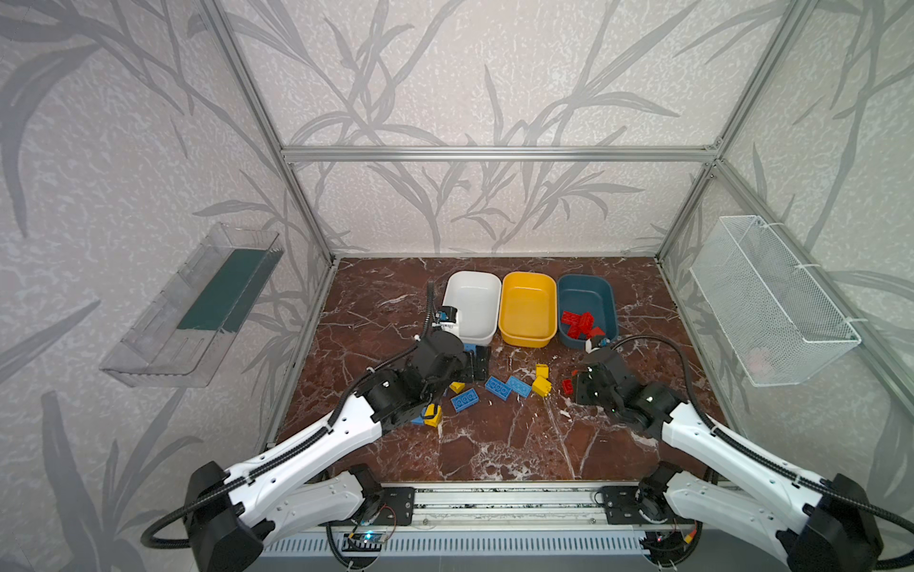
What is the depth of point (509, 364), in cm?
96.5
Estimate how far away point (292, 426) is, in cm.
86.3
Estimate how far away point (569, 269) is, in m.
1.20
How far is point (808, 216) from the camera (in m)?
0.73
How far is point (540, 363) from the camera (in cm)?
96.6
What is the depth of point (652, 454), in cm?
82.4
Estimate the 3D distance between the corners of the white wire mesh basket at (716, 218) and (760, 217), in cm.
10.1
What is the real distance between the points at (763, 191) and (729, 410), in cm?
56.6
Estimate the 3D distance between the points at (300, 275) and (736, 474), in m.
1.15
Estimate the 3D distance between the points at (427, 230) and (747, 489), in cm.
101.7
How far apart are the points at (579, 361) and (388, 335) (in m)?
0.55
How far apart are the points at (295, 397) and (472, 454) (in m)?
0.48
